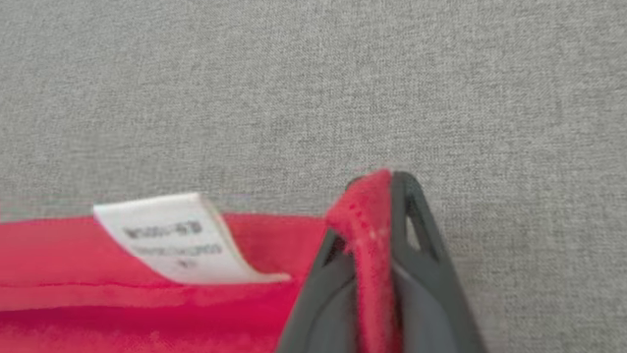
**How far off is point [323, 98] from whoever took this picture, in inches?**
Close to 7 inches.

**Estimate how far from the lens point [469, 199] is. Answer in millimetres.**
Depth: 152 millimetres.

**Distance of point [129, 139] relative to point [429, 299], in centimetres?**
It's about 19 centimetres.

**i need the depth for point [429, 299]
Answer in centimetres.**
Approximately 7 centimetres.

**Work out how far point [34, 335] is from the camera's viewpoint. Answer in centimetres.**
About 20 centimetres.

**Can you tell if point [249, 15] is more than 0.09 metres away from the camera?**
yes

